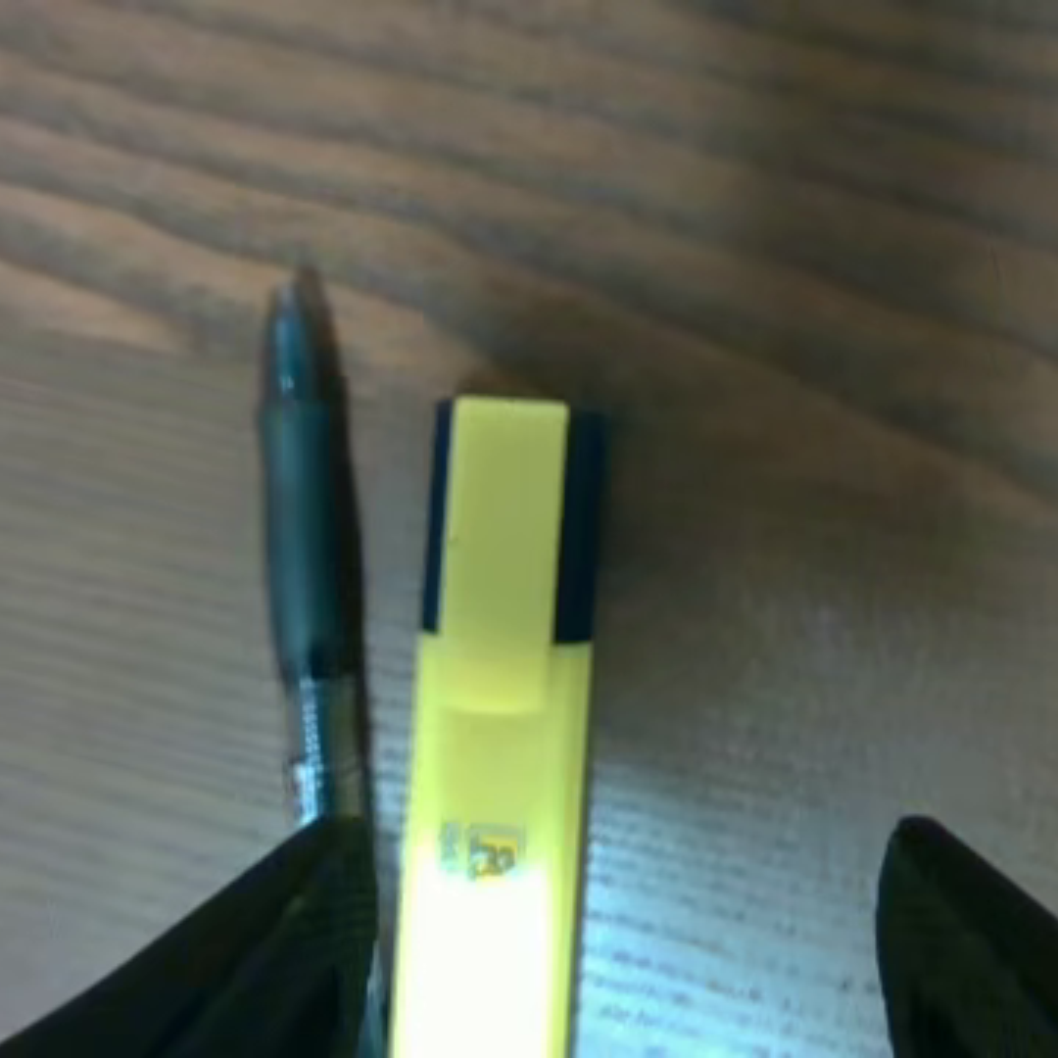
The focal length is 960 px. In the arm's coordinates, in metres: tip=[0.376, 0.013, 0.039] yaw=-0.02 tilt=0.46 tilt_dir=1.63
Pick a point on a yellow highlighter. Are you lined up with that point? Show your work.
Yellow highlighter: pixel (504, 671)
Going straight down, the gripper lands at: (625, 753)
Error right in the picture ≈ -0.016 m
Error up in the picture ≈ 0.014 m
Picture right, in the arm's axes = (cos(yaw), sin(yaw)) = (cos(-0.02), sin(-0.02)) = (1.000, -0.020)
Picture up, in the arm's axes = (-sin(yaw), cos(yaw)) = (0.020, 1.000)
Move = error right × picture right + error up × picture up = -0.016 × (1.000, -0.020) + 0.014 × (0.020, 1.000) = (-0.016, 0.014) m
Goal = tip + move = (0.376, 0.013) + (-0.016, 0.014) = (0.360, 0.027) m
Distance to move = √((-0.016)² + 0.014²) = 0.021 m
Lined up (within 0.02 m)? 0.021 ≥ 0.02, so no
